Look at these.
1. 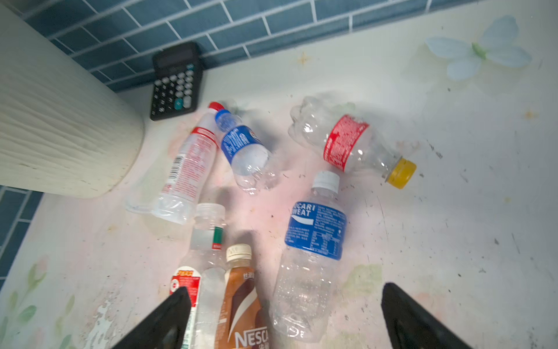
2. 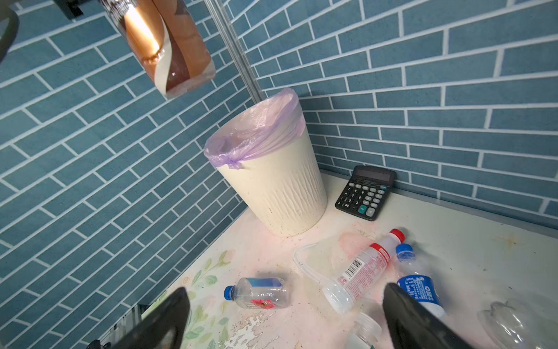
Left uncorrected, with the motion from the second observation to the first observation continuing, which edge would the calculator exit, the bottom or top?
top

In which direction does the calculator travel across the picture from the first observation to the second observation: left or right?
right

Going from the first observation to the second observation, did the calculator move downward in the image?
yes

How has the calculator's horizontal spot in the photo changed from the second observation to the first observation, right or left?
left

